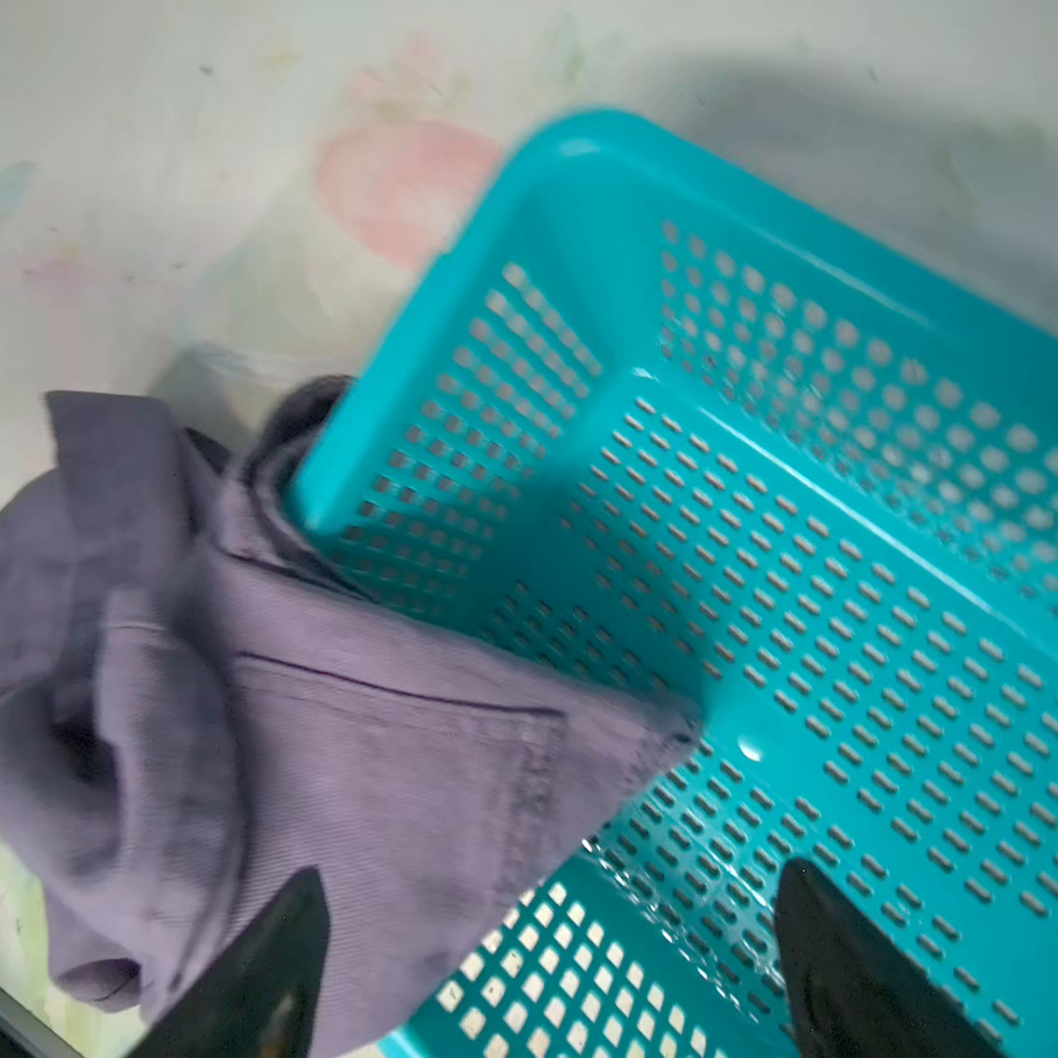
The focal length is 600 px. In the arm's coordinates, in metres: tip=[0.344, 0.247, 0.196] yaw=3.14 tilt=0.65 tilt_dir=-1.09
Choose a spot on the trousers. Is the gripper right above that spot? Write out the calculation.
Trousers: pixel (279, 733)
Going straight down, the gripper lands at: (651, 735)
Error right in the picture ≈ -0.112 m
Error up in the picture ≈ 0.004 m
Picture right, in the arm's axes = (cos(yaw), sin(yaw)) = (cos(3.14), sin(3.14)) = (-1.000, 0.002)
Picture up, in the arm's axes = (-sin(yaw), cos(yaw)) = (-0.002, -1.000)
Move = error right * picture right + error up * picture up = -0.112 * (-1.000, 0.002) + 0.004 * (-0.002, -1.000) = (0.112, -0.004) m
New position = tip + move = (0.344, 0.247) + (0.112, -0.004) = (0.456, 0.243) m
Distance to move = sqrt(0.112^2 + (-0.004)^2) = 0.112 m
Lined up (within 0.02 m)? 0.112 >= 0.02, so no
